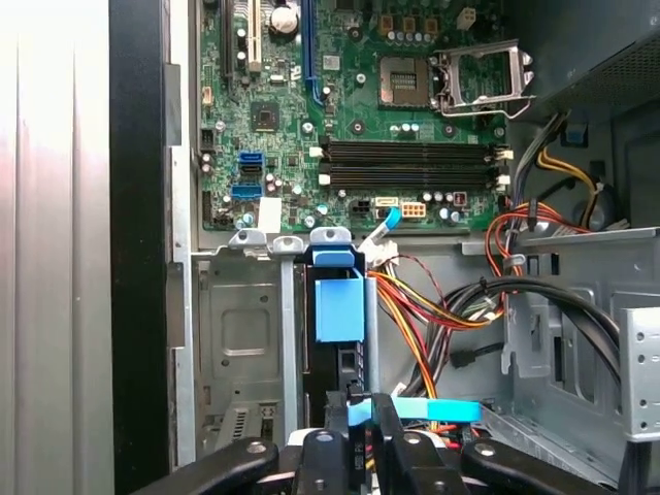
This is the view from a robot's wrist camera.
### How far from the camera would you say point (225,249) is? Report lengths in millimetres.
around 173 millimetres

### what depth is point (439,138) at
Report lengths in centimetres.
around 32.5 centimetres

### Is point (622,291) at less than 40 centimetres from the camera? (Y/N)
Y

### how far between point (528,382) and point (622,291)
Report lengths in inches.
around 4.7 inches

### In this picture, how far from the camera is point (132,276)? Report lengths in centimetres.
around 14.5 centimetres

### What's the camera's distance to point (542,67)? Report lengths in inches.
around 11.8 inches

